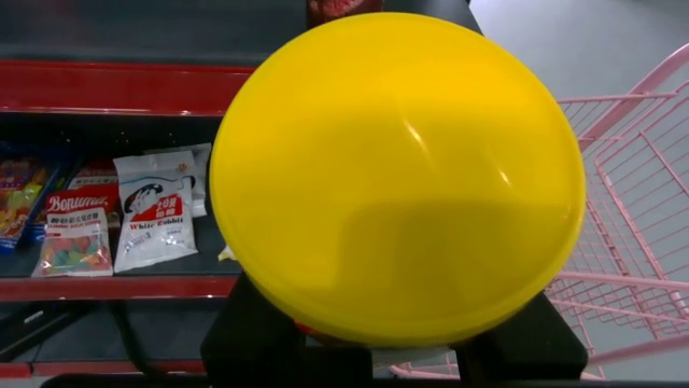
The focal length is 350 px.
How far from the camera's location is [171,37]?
294mm

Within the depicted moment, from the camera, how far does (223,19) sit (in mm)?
319

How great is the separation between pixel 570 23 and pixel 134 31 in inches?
112.92

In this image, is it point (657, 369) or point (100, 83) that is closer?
point (100, 83)

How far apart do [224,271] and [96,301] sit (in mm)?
585

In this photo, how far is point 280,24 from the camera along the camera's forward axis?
31.7cm

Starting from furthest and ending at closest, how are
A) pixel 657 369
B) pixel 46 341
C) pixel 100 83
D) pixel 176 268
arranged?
pixel 657 369
pixel 46 341
pixel 176 268
pixel 100 83

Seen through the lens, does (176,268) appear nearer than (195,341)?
Yes

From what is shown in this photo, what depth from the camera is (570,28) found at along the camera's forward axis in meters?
2.32

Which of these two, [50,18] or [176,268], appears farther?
[176,268]

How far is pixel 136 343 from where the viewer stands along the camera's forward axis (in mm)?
891

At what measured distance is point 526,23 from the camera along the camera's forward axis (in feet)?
7.63

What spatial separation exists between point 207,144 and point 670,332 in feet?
2.85

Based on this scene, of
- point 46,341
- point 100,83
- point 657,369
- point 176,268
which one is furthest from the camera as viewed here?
point 657,369

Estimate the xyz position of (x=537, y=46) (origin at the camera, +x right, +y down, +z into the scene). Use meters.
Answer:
(1.220, -0.926, 2.192)

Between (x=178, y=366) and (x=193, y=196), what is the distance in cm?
50.0

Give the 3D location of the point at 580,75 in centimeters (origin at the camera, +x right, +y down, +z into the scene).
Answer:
(139.6, -69.7, 205.4)

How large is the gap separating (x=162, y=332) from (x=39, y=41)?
82.8 centimetres

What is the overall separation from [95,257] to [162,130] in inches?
10.43

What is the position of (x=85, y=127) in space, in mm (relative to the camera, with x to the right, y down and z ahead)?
(-509, -132, 693)

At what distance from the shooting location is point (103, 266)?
596 millimetres

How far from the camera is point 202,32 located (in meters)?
0.30

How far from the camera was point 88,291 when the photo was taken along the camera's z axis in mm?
606
